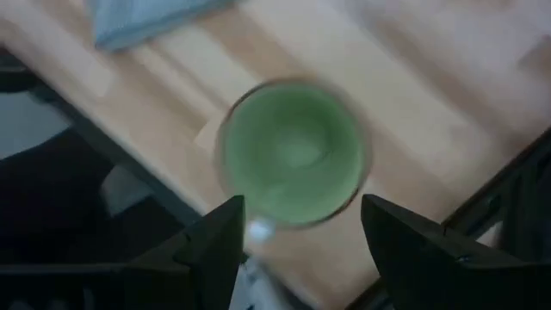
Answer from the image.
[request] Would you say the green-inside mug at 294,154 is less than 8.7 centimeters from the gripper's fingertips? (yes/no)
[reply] No.
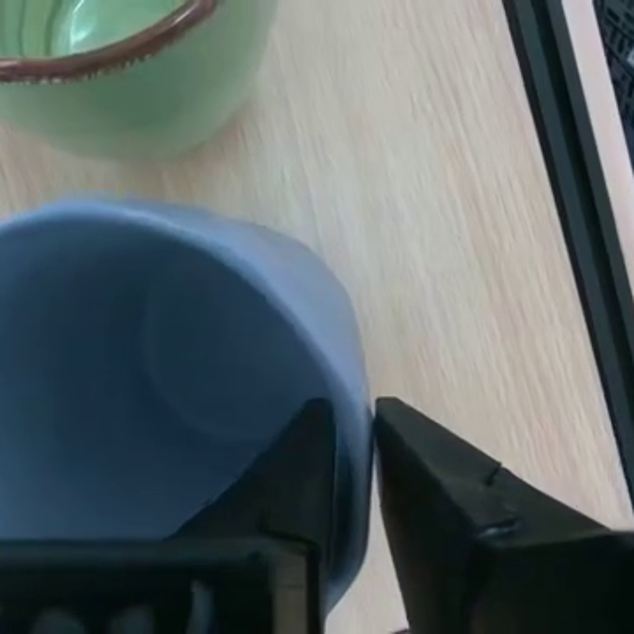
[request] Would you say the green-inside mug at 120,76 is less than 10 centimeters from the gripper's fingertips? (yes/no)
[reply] Yes.
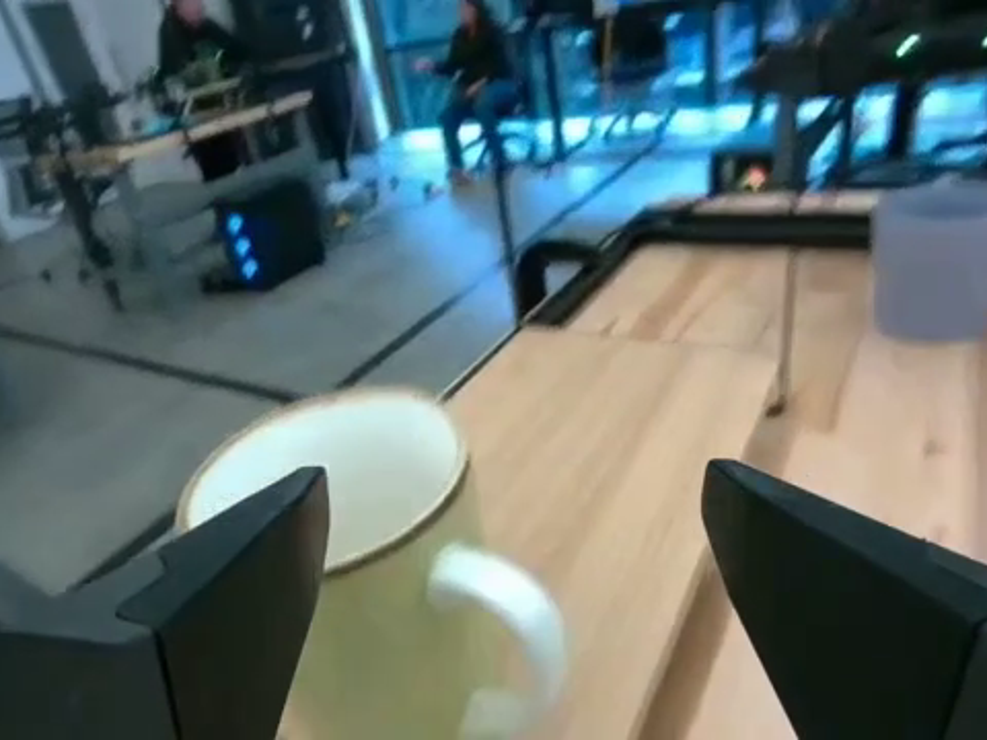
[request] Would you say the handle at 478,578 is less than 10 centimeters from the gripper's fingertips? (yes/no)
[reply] Yes.
